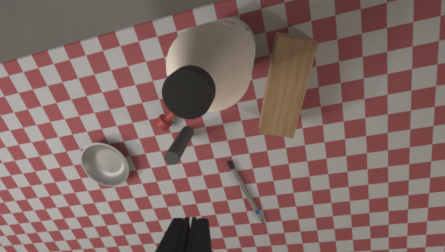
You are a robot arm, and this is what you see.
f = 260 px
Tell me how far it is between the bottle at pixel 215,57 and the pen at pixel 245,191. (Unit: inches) 11.7
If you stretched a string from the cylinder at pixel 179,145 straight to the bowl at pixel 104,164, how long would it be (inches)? 7.2
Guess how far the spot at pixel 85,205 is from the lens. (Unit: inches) 19.9
